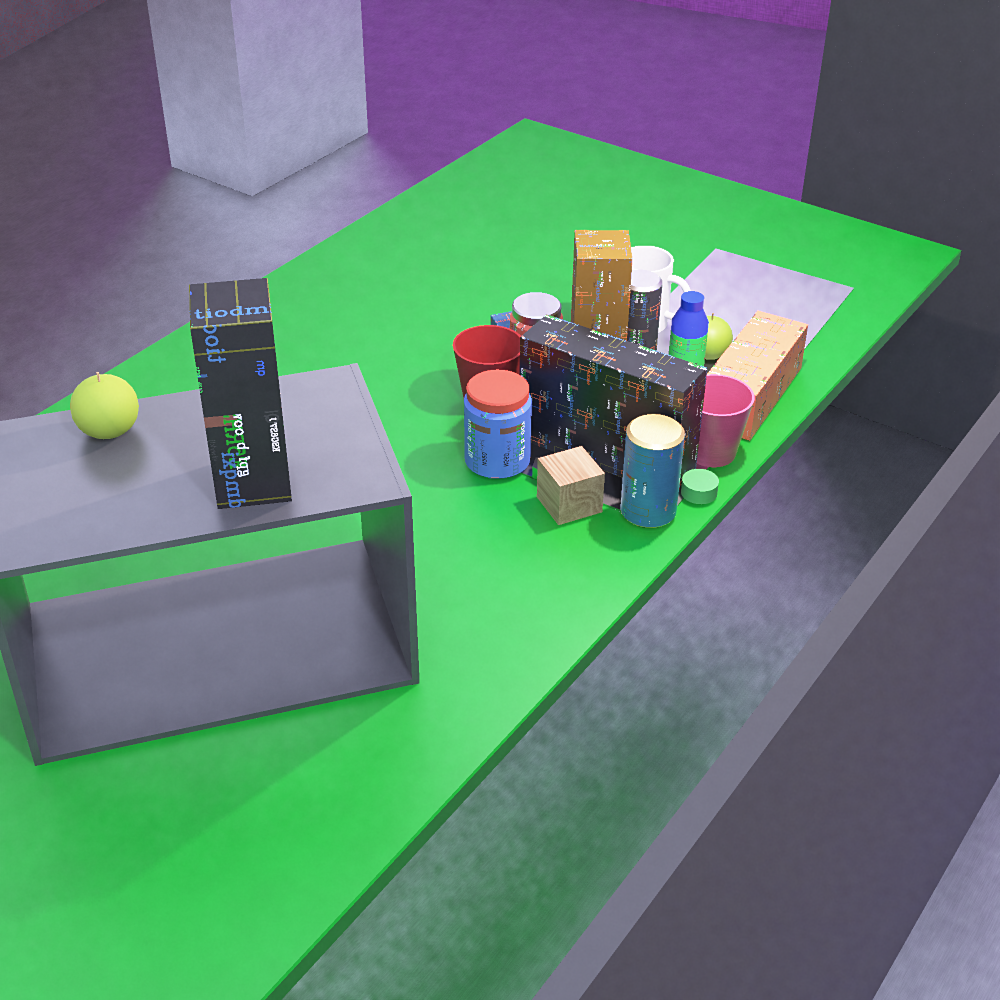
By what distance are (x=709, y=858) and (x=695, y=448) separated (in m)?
0.918

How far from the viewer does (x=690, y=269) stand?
2.159m

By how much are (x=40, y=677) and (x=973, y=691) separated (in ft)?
3.289

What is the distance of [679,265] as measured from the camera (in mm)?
2168

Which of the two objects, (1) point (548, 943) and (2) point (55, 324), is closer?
(1) point (548, 943)

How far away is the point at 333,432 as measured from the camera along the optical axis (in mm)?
1417

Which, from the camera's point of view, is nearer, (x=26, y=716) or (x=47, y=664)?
(x=26, y=716)

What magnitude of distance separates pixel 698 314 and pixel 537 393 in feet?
0.843

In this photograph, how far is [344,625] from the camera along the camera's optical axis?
1.552 meters

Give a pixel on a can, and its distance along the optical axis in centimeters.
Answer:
[652,470], 163.0 centimeters

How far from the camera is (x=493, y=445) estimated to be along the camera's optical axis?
1720 millimetres

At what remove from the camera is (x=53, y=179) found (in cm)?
373.3

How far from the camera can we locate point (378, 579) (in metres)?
1.594

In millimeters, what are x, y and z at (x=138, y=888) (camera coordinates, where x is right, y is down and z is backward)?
(-325, 349, -1298)

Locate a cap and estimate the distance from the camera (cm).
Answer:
[699,486], 171.7 cm

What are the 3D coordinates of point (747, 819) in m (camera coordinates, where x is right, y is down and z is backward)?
(0.157, 0.203, -0.919)

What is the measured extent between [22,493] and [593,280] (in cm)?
75.4

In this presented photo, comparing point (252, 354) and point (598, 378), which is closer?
point (252, 354)

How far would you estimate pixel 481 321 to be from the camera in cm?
204.3
